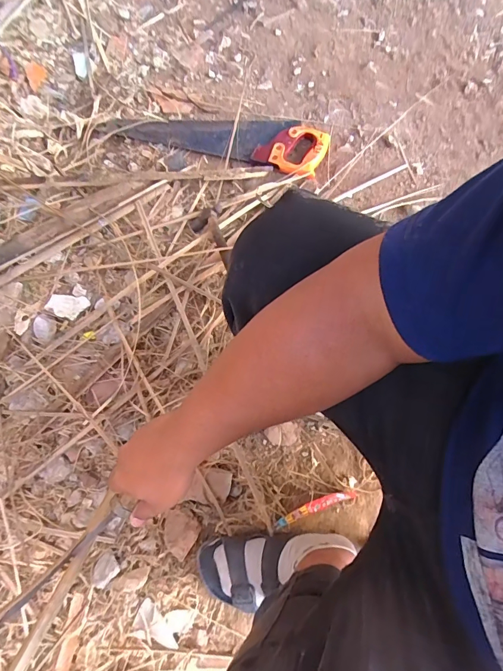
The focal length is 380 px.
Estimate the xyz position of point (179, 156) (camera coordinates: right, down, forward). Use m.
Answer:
(-0.163, -0.404, 0.855)

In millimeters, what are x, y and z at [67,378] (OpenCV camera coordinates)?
(-351, 81, 721)

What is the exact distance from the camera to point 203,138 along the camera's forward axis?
864 mm

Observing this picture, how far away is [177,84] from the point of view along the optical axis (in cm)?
93.7

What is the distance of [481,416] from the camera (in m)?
0.303

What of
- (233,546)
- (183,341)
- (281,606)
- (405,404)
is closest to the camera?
(405,404)

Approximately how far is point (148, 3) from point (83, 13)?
180 millimetres

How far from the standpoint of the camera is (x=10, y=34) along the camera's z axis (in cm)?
98.1

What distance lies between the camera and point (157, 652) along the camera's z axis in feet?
1.988

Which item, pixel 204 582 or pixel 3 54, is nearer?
pixel 204 582

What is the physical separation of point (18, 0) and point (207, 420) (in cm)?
130.3

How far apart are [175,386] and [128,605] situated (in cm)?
36.7

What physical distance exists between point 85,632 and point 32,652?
1.227ft

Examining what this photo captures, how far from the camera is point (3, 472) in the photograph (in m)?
0.685

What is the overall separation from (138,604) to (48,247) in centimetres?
69.8

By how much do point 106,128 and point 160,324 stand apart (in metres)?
0.518

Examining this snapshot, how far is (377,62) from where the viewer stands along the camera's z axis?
0.925 meters

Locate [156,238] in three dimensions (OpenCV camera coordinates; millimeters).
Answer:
(-204, -208, 813)

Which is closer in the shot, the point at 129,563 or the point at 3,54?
the point at 129,563

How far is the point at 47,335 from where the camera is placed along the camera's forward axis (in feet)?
2.484

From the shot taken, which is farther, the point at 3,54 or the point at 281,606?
the point at 3,54

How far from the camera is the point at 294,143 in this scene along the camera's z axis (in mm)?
838

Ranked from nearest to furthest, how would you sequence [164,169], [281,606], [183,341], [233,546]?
[281,606], [233,546], [183,341], [164,169]
